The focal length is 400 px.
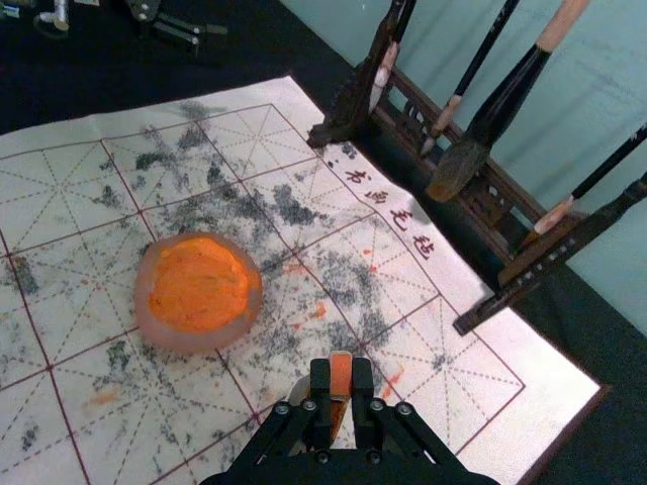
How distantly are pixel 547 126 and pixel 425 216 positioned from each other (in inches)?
5.93

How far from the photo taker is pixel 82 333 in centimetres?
27.6

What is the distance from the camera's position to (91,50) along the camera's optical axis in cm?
45.8

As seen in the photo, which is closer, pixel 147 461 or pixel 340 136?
pixel 147 461

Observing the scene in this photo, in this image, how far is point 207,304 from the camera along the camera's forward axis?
0.294 m

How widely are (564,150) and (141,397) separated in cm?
42.9

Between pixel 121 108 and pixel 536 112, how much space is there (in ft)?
1.401

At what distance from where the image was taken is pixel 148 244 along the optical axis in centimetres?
32.9

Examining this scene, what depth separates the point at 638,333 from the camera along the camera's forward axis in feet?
1.267

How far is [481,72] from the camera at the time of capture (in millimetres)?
428

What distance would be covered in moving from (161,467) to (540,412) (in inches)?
11.02

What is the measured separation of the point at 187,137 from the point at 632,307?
48.0cm

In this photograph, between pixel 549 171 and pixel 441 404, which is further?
pixel 549 171

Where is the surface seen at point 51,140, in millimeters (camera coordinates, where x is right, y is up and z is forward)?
(-251, 95, 366)

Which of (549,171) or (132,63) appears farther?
(132,63)

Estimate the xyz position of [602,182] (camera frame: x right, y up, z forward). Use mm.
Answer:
(266, 57, 373)

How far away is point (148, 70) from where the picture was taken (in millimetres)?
461

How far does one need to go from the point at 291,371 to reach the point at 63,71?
0.402 meters

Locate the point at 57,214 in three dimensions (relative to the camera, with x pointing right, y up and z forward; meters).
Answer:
(-0.217, 0.023, 0.325)

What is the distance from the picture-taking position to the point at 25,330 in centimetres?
26.8

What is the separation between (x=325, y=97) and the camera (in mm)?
508

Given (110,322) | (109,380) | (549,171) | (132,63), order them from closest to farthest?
(109,380), (110,322), (549,171), (132,63)

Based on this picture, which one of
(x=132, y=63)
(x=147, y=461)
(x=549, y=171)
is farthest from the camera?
(x=132, y=63)
